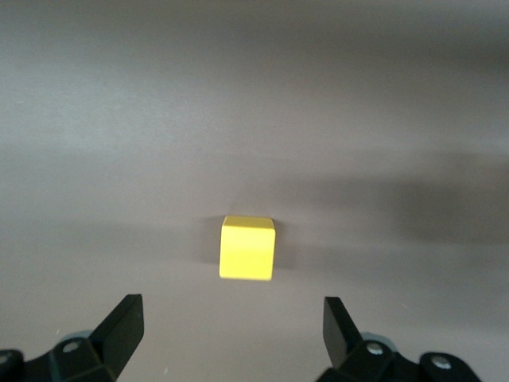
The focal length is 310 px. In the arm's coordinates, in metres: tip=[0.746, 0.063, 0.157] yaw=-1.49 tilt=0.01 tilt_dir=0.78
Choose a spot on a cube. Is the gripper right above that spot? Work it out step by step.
Cube: at (247, 247)
Where the gripper would land: (244, 244)
Gap right in the image: about 0.004 m
Gap up in the image: about -0.003 m
Image right, in the arm's axes = (cos(yaw), sin(yaw)) = (cos(-1.49), sin(-1.49)) = (0.081, -0.997)
Image up, in the arm's axes = (-sin(yaw), cos(yaw)) = (0.997, 0.081)
Move = gap right * image right + gap up * image up = 0.004 * (0.081, -0.997) + (-0.003) * (0.997, 0.081) = (-0.003, -0.004) m
New position = tip + move = (0.746, 0.063) + (-0.003, -0.004) = (0.743, 0.059) m
Distance to move = sqrt((-0.003)^2 + (-0.004)^2) = 0.005 m
Lined up (within 0.02 m)? 0.005 < 0.02, so yes
